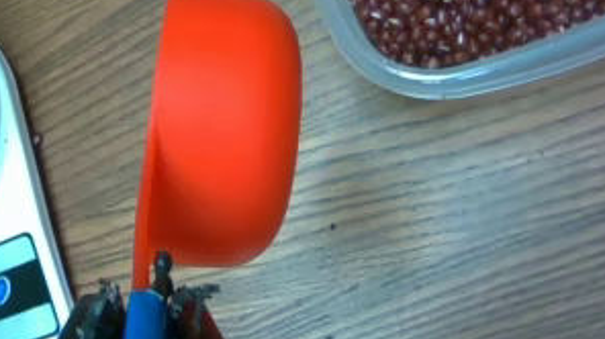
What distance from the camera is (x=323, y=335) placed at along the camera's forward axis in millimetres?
331

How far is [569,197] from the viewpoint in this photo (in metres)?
0.32

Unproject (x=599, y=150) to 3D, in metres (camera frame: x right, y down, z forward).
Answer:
(0.126, -0.010, 0.321)

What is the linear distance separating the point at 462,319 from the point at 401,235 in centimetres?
4.3

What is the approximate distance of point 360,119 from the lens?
0.34m

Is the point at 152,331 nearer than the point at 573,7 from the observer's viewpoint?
Yes

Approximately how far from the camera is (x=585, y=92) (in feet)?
1.06

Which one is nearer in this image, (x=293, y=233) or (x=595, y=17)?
(x=595, y=17)

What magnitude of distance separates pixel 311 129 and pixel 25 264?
0.548 feet

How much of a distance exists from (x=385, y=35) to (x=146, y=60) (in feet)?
0.46

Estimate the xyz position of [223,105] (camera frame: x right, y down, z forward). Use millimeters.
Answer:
(-14, -11, 116)

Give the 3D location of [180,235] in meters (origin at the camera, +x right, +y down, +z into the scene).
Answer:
(-0.022, 0.012, 0.121)

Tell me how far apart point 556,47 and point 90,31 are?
246mm

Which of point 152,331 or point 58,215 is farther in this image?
point 58,215

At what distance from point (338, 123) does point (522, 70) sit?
0.335ft

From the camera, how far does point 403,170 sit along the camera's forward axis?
0.33 m

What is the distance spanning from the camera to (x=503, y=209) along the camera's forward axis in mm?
324

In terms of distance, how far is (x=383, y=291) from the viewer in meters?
0.33

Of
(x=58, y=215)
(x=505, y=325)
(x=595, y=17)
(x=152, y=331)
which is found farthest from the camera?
(x=58, y=215)

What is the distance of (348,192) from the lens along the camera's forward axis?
1.105 ft

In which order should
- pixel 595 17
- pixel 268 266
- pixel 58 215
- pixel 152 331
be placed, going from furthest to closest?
pixel 58 215
pixel 268 266
pixel 595 17
pixel 152 331

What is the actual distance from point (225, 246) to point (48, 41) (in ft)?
0.99

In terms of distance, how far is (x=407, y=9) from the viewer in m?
0.29
